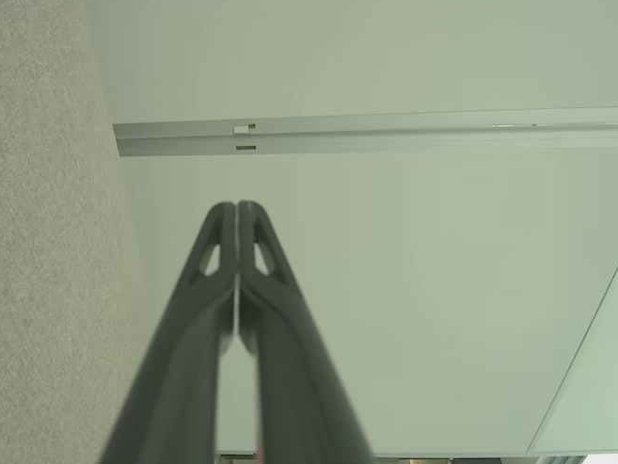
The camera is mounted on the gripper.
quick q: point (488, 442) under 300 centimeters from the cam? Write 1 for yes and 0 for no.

1

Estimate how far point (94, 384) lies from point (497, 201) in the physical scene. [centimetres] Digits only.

70.8

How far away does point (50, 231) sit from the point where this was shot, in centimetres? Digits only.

26.6

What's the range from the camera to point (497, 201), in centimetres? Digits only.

83.6

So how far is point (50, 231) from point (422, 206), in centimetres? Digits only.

66.6

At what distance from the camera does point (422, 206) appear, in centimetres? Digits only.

83.0

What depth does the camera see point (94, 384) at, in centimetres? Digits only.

34.0

